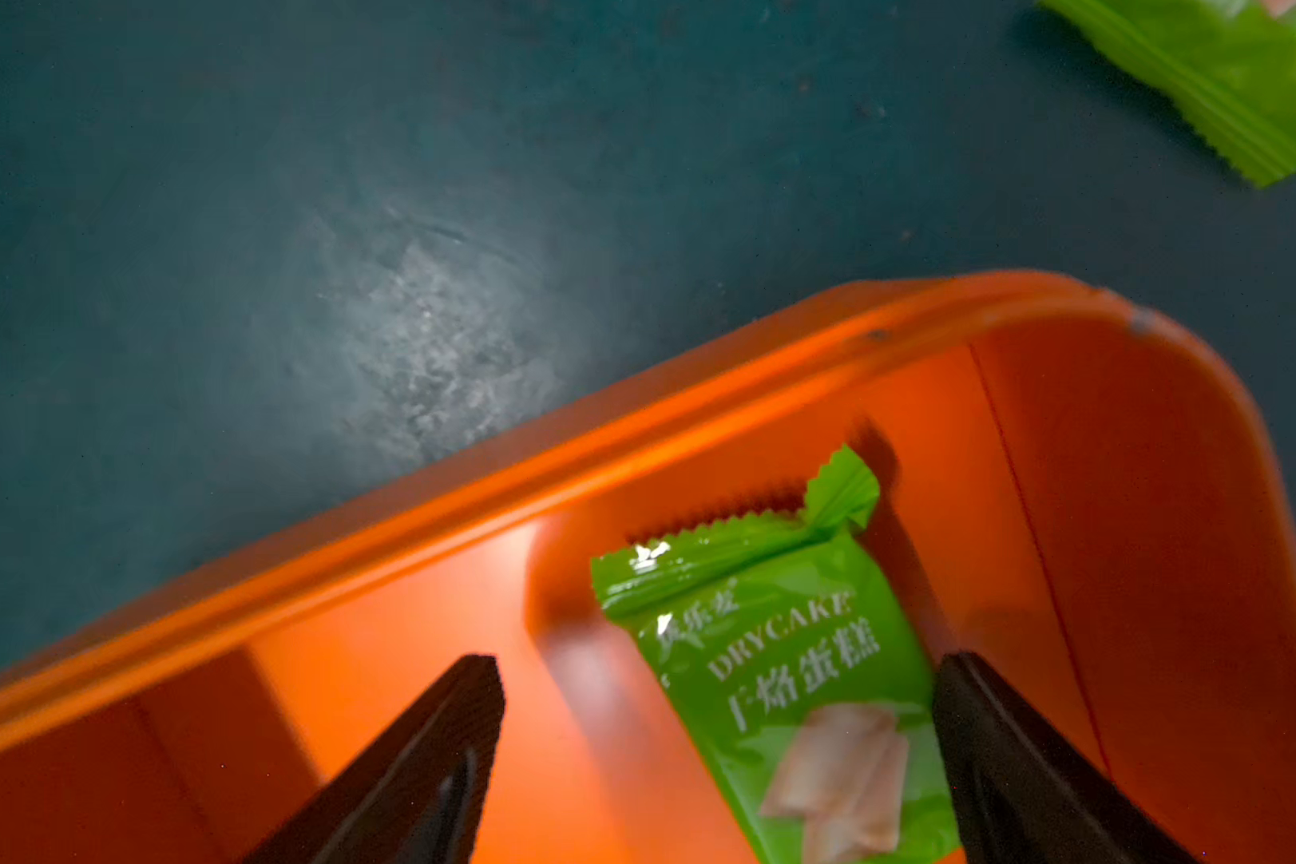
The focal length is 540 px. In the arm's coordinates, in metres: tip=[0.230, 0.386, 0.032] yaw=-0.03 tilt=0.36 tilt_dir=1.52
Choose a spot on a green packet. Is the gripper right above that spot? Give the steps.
Green packet: pixel (755, 605)
Spot straight below the gripper: (695, 690)
Offset right in the picture ≈ 0.012 m
Offset up in the picture ≈ 0.015 m
Picture right, in the arm's axes = (cos(yaw), sin(yaw)) = (cos(-0.03), sin(-0.03)) = (1.000, -0.030)
Picture up, in the arm's axes = (-sin(yaw), cos(yaw)) = (0.030, 1.000)
Move = offset right * picture right + offset up * picture up = 0.012 * (1.000, -0.030) + 0.015 * (0.030, 1.000) = (0.012, 0.015) m
New position = tip + move = (0.230, 0.386) + (0.012, 0.015) = (0.242, 0.401) m
Length of the move = sqrt(0.012^2 + 0.015^2) = 0.019 m
Lined up (within 0.02 m)? 0.019 < 0.02, so yes
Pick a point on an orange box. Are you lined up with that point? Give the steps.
Orange box: pixel (1000, 406)
Spot straight below the gripper: (695, 690)
Offset right in the picture ≈ 0.061 m
Offset up in the picture ≈ 0.047 m
Picture right, in the arm's axes = (cos(yaw), sin(yaw)) = (cos(-0.03), sin(-0.03)) = (1.000, -0.030)
Picture up, in the arm's axes = (-sin(yaw), cos(yaw)) = (0.030, 1.000)
Move = offset right * picture right + offset up * picture up = 0.061 * (1.000, -0.030) + 0.047 * (0.030, 1.000) = (0.062, 0.045) m
New position = tip + move = (0.230, 0.386) + (0.062, 0.045) = (0.292, 0.431) m
Length of the move = sqrt(0.062^2 + 0.045^2) = 0.077 m
Lined up (within 0.02 m)? 0.077 >= 0.02, so no
